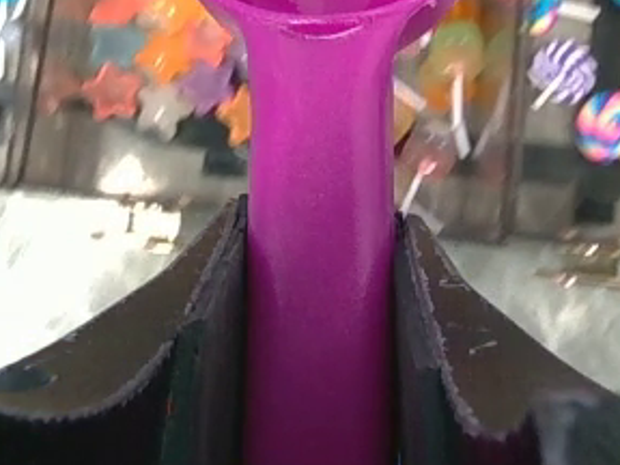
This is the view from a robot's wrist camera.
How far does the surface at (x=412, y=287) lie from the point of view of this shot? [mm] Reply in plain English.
Looks like 106 mm.
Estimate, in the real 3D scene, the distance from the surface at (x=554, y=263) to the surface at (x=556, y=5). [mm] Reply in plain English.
Roughly 106 mm.
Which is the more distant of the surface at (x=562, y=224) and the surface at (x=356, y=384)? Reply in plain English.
The surface at (x=562, y=224) is the more distant one.
